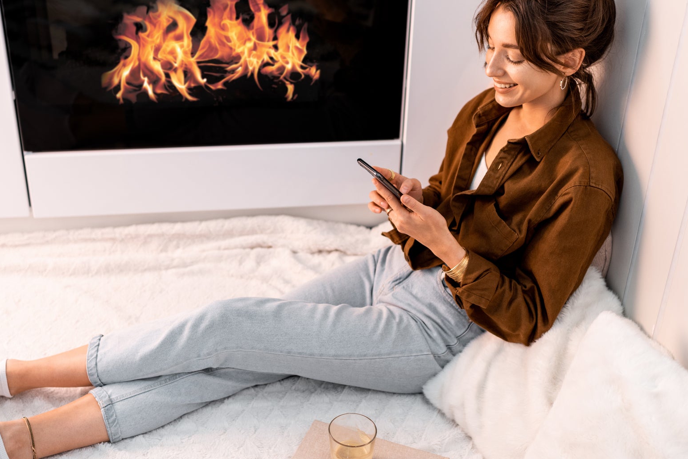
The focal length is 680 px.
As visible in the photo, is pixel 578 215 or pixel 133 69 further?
pixel 133 69

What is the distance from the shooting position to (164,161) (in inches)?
76.1

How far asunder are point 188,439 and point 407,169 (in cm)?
102

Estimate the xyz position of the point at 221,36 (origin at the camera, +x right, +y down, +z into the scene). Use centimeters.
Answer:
(-34, -54, 186)

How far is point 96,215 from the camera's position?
6.70 feet

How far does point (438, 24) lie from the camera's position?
1837 mm

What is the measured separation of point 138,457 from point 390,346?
0.53 m

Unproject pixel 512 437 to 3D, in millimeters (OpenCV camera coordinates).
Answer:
(303, 376, 1260)

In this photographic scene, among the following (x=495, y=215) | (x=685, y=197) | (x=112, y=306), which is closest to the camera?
(x=685, y=197)

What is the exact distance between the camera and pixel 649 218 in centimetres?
123

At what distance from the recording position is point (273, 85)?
1921 mm

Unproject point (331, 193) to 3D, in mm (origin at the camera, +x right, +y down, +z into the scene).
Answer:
(-37, -110, 2050)

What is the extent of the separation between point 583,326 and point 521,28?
551 millimetres

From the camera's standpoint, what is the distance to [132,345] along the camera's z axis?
1.34 m

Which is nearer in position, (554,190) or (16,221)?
(554,190)

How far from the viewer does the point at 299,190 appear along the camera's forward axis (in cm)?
203

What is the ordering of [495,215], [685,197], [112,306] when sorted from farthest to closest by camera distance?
[112,306] > [495,215] > [685,197]

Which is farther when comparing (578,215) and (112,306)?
(112,306)

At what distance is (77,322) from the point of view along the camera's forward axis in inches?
67.3

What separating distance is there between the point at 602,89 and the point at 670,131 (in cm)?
29

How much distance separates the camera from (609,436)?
3.38ft

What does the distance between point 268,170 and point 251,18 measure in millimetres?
432

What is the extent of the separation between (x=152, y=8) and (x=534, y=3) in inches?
41.1
